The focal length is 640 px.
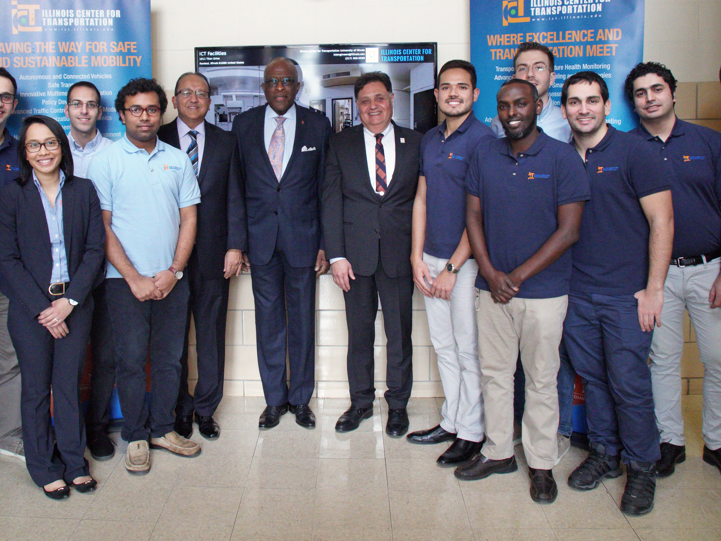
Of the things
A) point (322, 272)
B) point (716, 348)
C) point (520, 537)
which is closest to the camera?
point (520, 537)

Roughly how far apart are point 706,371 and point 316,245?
2.04 metres

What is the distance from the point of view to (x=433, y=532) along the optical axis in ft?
8.35

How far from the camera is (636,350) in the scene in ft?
9.35

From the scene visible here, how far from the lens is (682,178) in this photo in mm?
2972

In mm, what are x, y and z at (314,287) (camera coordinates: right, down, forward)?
(-261, 96, 3581)

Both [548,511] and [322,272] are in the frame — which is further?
[322,272]

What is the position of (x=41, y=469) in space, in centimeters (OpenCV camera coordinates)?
(-143, 89, 276)

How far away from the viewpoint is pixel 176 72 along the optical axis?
3.91m

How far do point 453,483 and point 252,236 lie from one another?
1625mm

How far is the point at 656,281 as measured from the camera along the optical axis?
278cm

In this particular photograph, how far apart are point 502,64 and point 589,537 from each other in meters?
2.57

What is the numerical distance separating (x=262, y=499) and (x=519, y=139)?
1919 mm

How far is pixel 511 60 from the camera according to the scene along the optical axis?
3786mm

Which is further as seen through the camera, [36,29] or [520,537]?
[36,29]

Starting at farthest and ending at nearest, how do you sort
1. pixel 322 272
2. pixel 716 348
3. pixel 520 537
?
pixel 322 272, pixel 716 348, pixel 520 537

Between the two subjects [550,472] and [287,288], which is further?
[287,288]

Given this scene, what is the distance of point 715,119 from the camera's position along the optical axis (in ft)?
13.2

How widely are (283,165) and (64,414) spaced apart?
166cm

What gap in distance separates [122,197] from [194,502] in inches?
56.2

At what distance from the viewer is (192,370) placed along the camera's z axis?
4057 mm

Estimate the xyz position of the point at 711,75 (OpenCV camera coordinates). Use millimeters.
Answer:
(2143, -1190, 4016)

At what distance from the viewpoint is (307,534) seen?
99.2 inches
